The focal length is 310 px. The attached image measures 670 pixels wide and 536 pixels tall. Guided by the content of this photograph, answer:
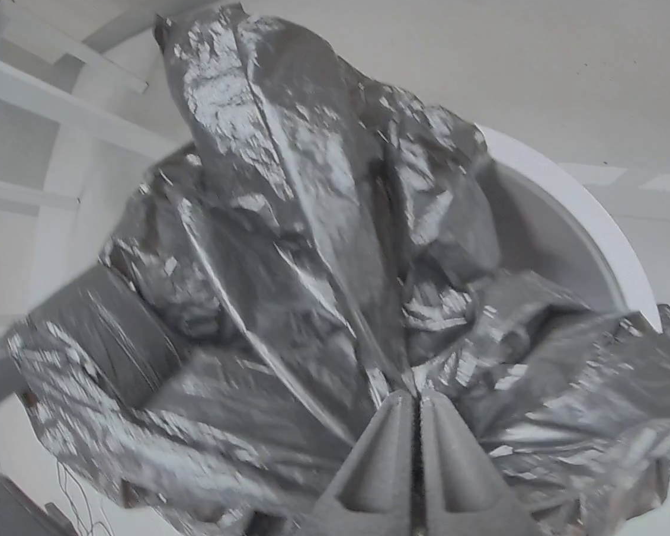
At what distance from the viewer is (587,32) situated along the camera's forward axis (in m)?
0.256

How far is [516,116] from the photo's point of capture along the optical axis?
30.4 cm

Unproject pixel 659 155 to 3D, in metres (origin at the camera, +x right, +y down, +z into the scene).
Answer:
(0.393, -0.133, 0.227)

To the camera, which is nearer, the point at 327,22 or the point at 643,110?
the point at 643,110

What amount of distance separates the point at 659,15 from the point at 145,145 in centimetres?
77.8

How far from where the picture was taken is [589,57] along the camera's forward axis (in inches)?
10.16

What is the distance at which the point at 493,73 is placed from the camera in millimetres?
314

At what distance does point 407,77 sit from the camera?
0.362m

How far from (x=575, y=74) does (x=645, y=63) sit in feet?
0.402

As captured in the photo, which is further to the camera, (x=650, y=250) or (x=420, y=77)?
(x=420, y=77)

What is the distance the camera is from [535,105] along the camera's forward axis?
294 millimetres

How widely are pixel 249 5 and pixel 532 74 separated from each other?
1.832 feet

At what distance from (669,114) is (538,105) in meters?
0.195

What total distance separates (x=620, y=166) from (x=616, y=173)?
0.48 inches

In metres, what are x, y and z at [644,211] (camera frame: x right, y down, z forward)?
(0.359, -0.059, 0.240)

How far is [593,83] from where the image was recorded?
259 mm

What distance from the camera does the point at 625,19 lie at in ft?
0.741

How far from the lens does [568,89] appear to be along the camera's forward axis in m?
0.274

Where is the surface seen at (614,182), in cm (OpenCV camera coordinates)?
(32.4, -9.5, 25.6)

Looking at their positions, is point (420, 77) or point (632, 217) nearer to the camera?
point (632, 217)

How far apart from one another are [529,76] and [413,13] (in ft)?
0.680
